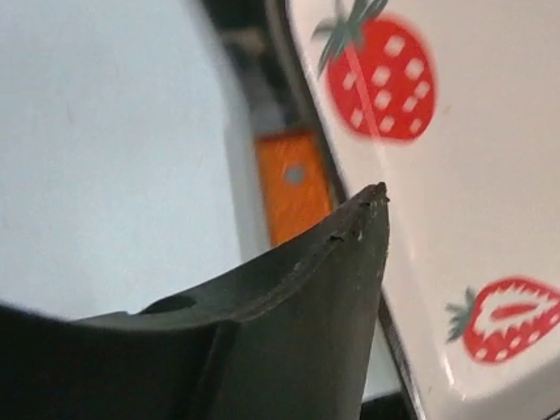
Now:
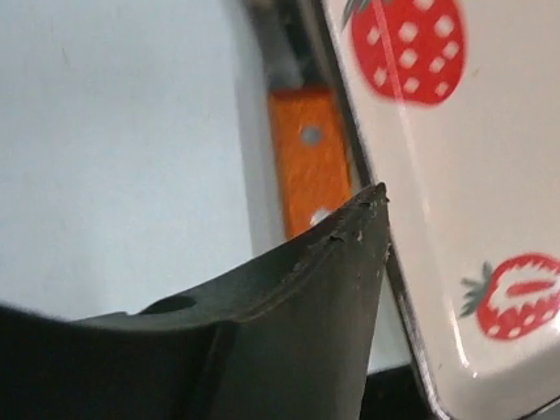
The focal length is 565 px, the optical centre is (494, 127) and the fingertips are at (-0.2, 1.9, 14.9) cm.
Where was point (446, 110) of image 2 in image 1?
[421, 145]
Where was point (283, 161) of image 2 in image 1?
[269, 200]
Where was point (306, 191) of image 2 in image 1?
[292, 226]
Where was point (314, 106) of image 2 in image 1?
[296, 147]
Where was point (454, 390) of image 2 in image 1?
[444, 415]
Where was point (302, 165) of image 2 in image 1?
[288, 203]
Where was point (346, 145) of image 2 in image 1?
[327, 183]
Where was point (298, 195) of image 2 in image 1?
[285, 230]
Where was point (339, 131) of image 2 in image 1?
[320, 170]
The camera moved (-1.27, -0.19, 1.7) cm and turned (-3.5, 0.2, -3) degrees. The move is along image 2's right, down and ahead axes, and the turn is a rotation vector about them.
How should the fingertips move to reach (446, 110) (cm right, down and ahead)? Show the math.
Same point in image 1: (421, 145)
Lens distortion: small
Corrected for the turn = (421, 145) rotated by (3.5, -0.2, 3) degrees = (419, 107)
Disparity in x = 419 − 446 = -27 px
Pixels from centre = 419 − 494 = -75 px
Depth = (focal length × move right − pixels from centre × move ahead) ÷ disparity = (565 × (-1.27) − (-75) × 1.7) ÷ (-27) = (-717.55 − (-127.5)) ÷ (-27) = -590.05 ÷ (-27) = 21.9 cm
Right of the camera = (x − centre x) × depth ÷ focal length = (446 − 494) × 21.9 ÷ 565 = -1.9 cm
Down from the camera = (y − centre y) × depth ÷ focal length = (110 − 127) × 21.9 ÷ 565 = -0.7 cm
Offset = (right, down, depth) − fingertips = (-1.9, -0.7, 21.9) − (-0.2, 1.9, 14.9) = (-1.7, -2.6, 7.0) cm
Between the fingers? no
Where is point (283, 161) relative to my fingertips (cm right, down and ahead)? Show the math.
Same point in image 1: (269, 200)
Lens distortion: small
Corrected for the turn = (269, 200) rotated by (3.5, -0.2, 3) degrees = (265, 153)
Disparity in x = 265 − 283 = -18 px
Pixels from centre = 265 − 494 = -229 px
Depth = (focal length × move right − pixels from centre × move ahead) ÷ disparity = (565 × (-1.27) − (-229) × 1.7) ÷ (-18) = (-717.55 − (-389.3)) ÷ (-18) = -328.25 ÷ (-18) = 18.2 cm
Right of the camera = (x − centre x) × depth ÷ focal length = (283 − 494) × 18.2 ÷ 565 = -6.8 cm
Down from the camera = (y − centre y) × depth ÷ focal length = (161 − 127) × 18.2 ÷ 565 = 1.1 cm
Offset = (right, down, depth) − fingertips = (-6.8, 1.1, 18.2) − (-0.2, 1.9, 14.9) = (-6.6, -0.8, 3.3) cm
Between the fingers? no
